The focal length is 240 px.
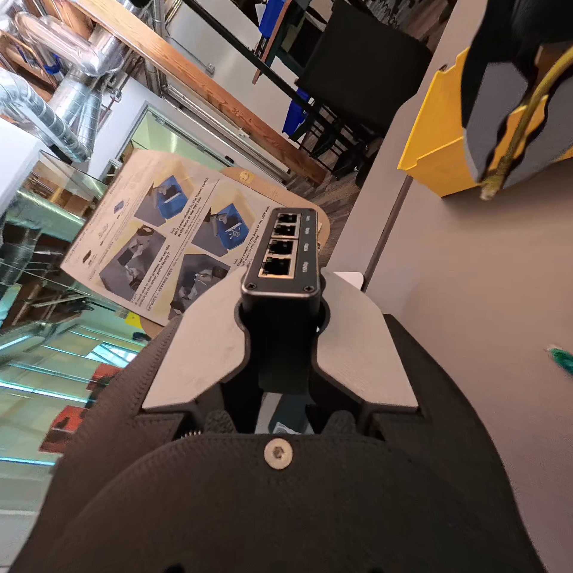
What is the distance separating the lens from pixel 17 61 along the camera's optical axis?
2.550m

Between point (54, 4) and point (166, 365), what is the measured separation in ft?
12.716

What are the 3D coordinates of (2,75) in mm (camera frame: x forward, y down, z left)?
(1742, -1530, 2060)

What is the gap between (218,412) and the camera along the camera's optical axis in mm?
62

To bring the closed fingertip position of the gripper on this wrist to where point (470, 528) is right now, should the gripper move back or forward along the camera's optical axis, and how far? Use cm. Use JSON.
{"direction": "back", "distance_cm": 10.3}

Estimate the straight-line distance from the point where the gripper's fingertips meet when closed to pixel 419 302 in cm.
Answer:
30.4

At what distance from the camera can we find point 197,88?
8.064 ft

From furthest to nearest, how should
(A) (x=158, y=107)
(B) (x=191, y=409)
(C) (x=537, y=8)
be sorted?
(A) (x=158, y=107) → (C) (x=537, y=8) → (B) (x=191, y=409)

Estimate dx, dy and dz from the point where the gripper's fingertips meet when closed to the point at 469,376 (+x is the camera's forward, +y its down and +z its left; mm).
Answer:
(130, 111, -209)

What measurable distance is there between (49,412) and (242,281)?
18.140ft

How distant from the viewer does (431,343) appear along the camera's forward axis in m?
0.326

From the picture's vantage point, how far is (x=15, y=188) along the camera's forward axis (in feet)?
6.498

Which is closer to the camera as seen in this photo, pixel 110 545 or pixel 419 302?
pixel 110 545

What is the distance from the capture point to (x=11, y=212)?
267.7cm

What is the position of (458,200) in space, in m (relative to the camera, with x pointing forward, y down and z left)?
(0.394, -0.141, -0.281)

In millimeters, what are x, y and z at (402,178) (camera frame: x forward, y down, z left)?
(544, -245, -263)

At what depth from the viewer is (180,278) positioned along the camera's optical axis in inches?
16.05

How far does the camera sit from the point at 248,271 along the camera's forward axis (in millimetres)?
92

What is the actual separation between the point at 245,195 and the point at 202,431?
0.424 metres

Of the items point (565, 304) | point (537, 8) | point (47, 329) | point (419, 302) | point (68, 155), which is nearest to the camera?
point (537, 8)

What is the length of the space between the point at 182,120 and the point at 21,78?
2.010 metres

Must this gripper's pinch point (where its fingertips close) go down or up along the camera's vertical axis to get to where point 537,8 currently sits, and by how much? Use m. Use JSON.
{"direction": "up", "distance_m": 0.086}

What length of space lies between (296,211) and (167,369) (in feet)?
0.325

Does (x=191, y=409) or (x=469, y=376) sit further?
(x=469, y=376)

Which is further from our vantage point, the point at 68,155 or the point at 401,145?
the point at 68,155

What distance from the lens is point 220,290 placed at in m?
0.107

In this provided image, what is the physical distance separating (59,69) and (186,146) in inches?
61.44
